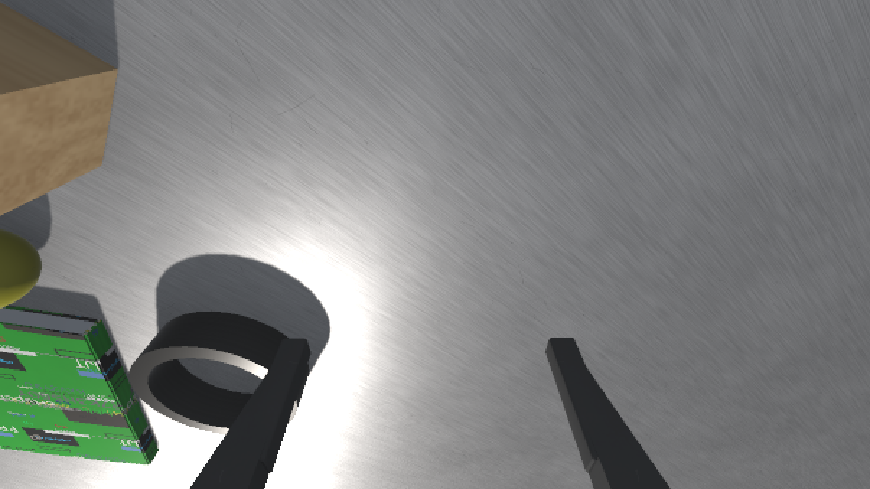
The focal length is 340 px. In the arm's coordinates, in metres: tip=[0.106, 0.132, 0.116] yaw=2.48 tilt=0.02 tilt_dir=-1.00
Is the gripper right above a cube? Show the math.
Cube: pixel (26, 108)
Where the gripper would land: (429, 248)
Offset right in the picture ~ -0.118 m
Offset up in the picture ~ 0.077 m
Picture right, in the arm's axes = (cos(yaw), sin(yaw)) = (cos(2.48), sin(2.48)) = (-0.789, 0.614)
Picture up, in the arm's axes = (-sin(yaw), cos(yaw)) = (-0.614, -0.789)
Move = offset right * picture right + offset up * picture up = -0.118 * (-0.789, 0.614) + 0.077 * (-0.614, -0.789) = (0.046, -0.133) m
Goal = tip + move = (0.106, 0.132) + (0.046, -0.133) = (0.152, -0.001) m
Distance to move = sqrt(0.046**2 + (-0.133)**2) = 0.141 m
Lined up (within 0.02 m)? 0.141 >= 0.02, so no
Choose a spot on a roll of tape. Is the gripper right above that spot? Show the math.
Roll of tape: pixel (205, 342)
Where the gripper would land: (429, 248)
Offset right in the picture ~ -0.118 m
Offset up in the picture ~ -0.047 m
Picture right, in the arm's axes = (cos(yaw), sin(yaw)) = (cos(2.48), sin(2.48)) = (-0.789, 0.614)
Picture up, in the arm's axes = (-sin(yaw), cos(yaw)) = (-0.614, -0.789)
Move = offset right * picture right + offset up * picture up = -0.118 * (-0.789, 0.614) + (-0.047) * (-0.614, -0.789) = (0.122, -0.035) m
Goal = tip + move = (0.106, 0.132) + (0.122, -0.035) = (0.228, 0.097) m
Distance to move = sqrt(0.122**2 + (-0.035)**2) = 0.127 m
Lined up (within 0.02 m)? 0.127 >= 0.02, so no
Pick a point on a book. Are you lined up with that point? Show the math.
Book: pixel (51, 387)
Where the gripper would land: (429, 248)
Offset right in the picture ~ -0.248 m
Offset up in the picture ~ -0.108 m
Picture right, in the arm's axes = (cos(yaw), sin(yaw)) = (cos(2.48), sin(2.48)) = (-0.789, 0.614)
Picture up, in the arm's axes = (-sin(yaw), cos(yaw)) = (-0.614, -0.789)
Move = offset right * picture right + offset up * picture up = -0.248 * (-0.789, 0.614) + (-0.108) * (-0.614, -0.789) = (0.262, -0.067) m
Goal = tip + move = (0.106, 0.132) + (0.262, -0.067) = (0.368, 0.065) m
Distance to move = sqrt(0.262**2 + (-0.067)**2) = 0.270 m
Lined up (within 0.02 m)? 0.270 >= 0.02, so no
